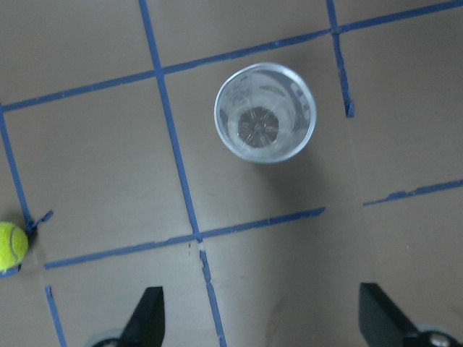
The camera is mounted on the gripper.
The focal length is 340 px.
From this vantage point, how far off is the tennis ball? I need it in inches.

17.7

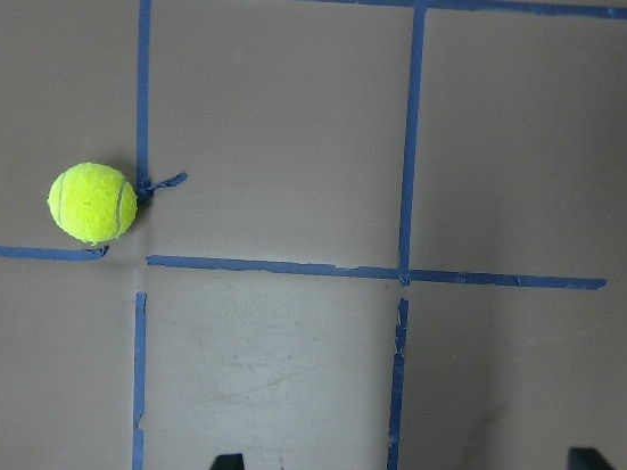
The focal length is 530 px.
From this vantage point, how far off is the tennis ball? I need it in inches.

16.4

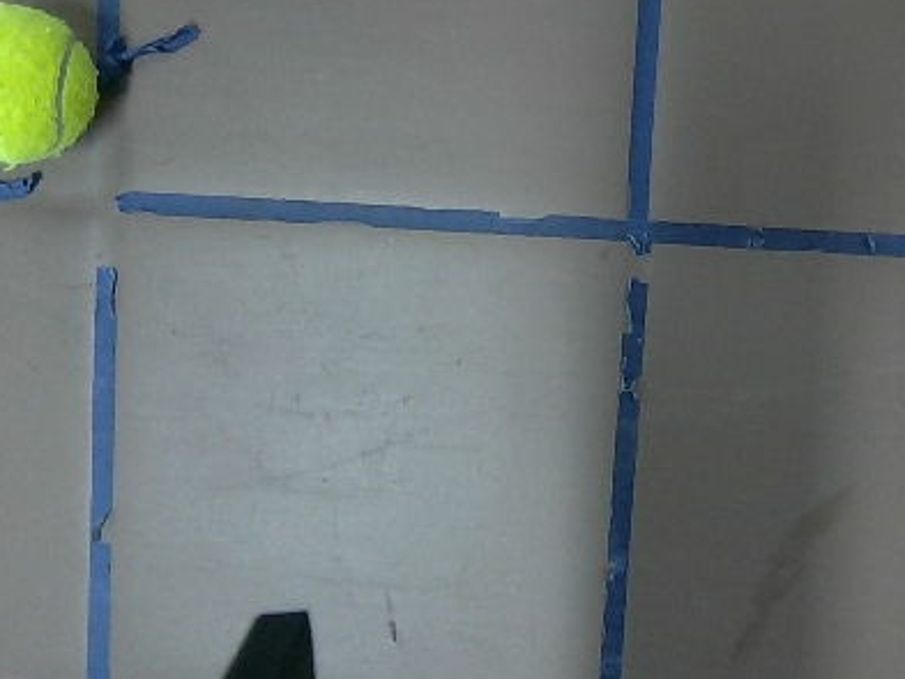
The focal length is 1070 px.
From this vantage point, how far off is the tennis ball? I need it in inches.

16.4

